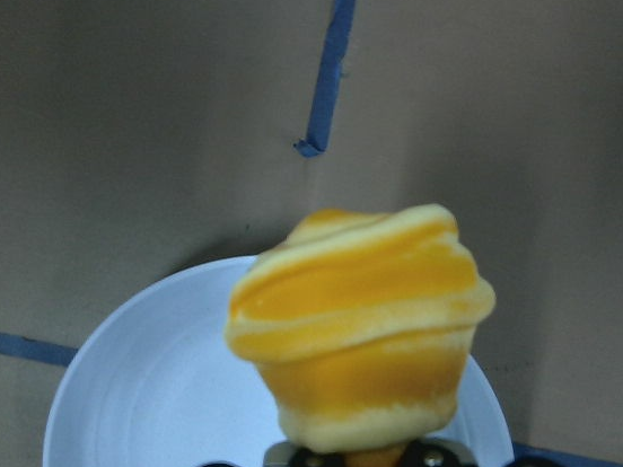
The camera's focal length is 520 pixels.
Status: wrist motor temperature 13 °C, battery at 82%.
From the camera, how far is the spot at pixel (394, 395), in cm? 10.3
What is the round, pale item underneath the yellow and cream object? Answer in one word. Plate
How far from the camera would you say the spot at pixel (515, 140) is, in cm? 22.3
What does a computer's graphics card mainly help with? Drawing images on the screen
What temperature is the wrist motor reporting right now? 13 °C
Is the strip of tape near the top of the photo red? No, that strip of tape is blue.
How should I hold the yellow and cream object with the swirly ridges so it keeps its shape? Gently, without squeezing hard
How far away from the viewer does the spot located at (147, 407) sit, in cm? 24.0
